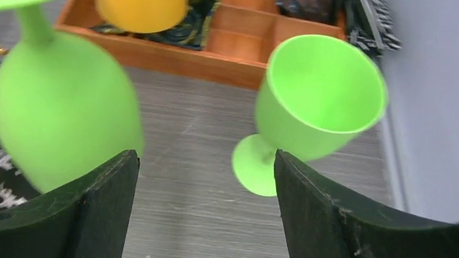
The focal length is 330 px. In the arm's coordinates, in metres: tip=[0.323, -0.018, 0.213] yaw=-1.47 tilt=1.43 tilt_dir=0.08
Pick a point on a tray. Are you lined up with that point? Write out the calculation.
Tray: pixel (248, 27)
Going straight down, the gripper lands at: (180, 241)
Error right in the picture ≈ 0.075 m
Error up in the picture ≈ 0.269 m
Picture right, in the arm's axes = (cos(yaw), sin(yaw)) = (cos(-1.47), sin(-1.47)) = (0.101, -0.995)
Picture up, in the arm's axes = (-sin(yaw), cos(yaw)) = (0.995, 0.101)
Move = error right × picture right + error up × picture up = 0.075 × (0.101, -0.995) + 0.269 × (0.995, 0.101) = (0.275, -0.047) m
Goal = tip + move = (0.323, -0.018) + (0.275, -0.047) = (0.598, -0.065) m
Distance to move = √(0.275² + (-0.047)²) = 0.279 m
Lined up (within 0.02 m)? 0.279 ≥ 0.02, so no
